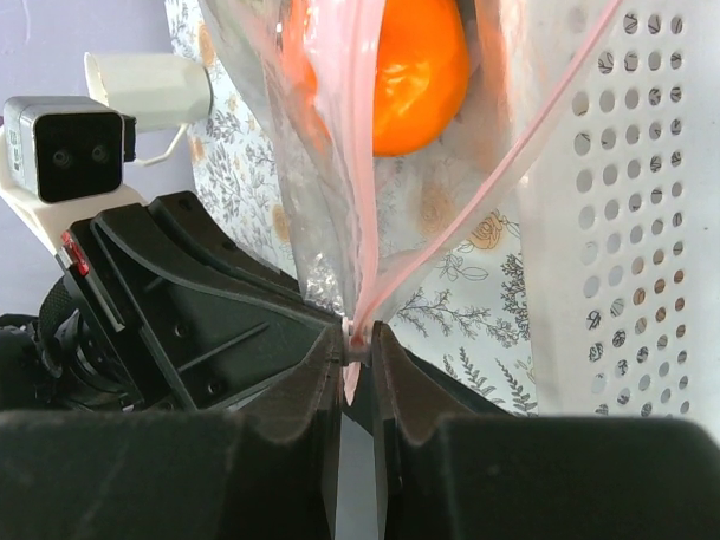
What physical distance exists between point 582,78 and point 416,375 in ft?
0.341

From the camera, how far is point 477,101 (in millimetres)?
246

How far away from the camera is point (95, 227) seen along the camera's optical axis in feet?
0.650

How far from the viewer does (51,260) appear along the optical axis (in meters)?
0.624

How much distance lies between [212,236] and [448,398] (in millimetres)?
163

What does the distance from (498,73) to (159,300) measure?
0.530 feet

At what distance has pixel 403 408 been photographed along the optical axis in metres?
0.081

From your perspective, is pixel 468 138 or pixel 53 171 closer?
pixel 53 171

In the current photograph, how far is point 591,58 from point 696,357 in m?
0.126

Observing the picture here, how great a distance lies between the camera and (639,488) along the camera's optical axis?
0.098 ft

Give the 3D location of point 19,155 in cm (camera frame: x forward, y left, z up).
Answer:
(19.9, 14.6, 4.9)

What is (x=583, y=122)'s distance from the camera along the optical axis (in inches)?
5.54

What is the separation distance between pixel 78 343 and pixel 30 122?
0.348 feet

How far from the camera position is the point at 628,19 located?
0.471ft

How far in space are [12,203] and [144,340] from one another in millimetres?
86

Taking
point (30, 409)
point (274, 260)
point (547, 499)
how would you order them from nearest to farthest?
point (547, 499)
point (30, 409)
point (274, 260)

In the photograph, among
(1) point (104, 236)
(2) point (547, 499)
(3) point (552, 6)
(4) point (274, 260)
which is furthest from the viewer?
(4) point (274, 260)

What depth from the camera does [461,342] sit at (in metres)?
0.308

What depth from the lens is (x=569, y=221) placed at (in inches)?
5.66

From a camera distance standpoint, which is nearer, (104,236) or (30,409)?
(104,236)

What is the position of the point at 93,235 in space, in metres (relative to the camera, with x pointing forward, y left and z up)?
(0.201, 0.115, 0.015)

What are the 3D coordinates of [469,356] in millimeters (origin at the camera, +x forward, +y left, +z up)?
(305, -72, -57)

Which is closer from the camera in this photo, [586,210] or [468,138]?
[586,210]
